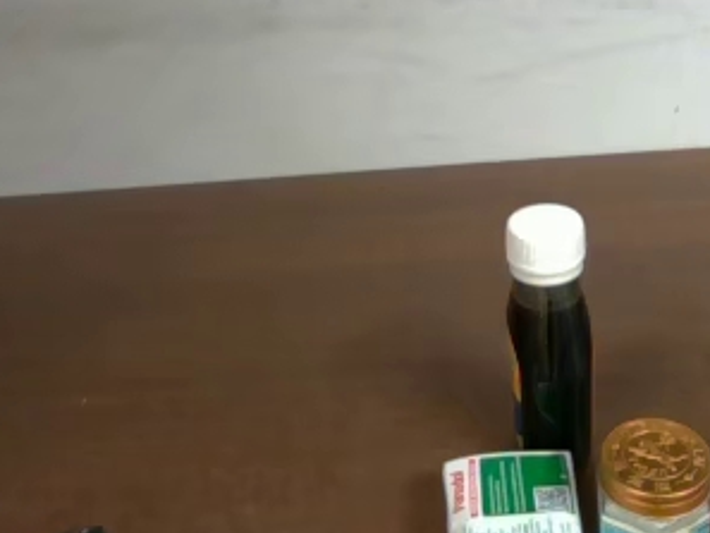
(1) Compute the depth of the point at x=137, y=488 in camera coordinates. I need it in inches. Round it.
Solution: 14 inches
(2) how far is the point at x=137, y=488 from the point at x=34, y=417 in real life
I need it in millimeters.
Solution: 92 millimeters
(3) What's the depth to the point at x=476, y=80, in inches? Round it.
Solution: 23 inches
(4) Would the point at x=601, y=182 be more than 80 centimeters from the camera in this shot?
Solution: nope
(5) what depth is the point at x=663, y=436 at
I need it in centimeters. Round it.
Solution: 26 centimeters
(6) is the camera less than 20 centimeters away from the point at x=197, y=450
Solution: nope
